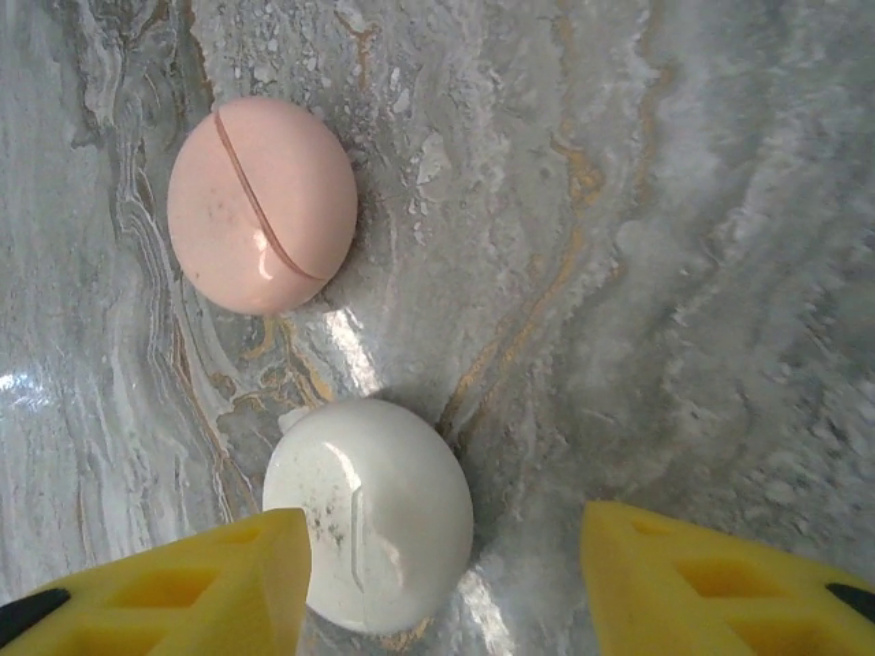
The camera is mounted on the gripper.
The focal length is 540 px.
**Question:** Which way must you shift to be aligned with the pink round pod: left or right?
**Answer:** left

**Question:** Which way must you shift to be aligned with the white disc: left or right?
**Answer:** left

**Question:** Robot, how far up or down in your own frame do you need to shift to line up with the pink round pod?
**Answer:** up by 5 cm

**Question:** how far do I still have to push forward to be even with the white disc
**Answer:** 1 cm

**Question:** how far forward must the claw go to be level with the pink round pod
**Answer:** 4 cm

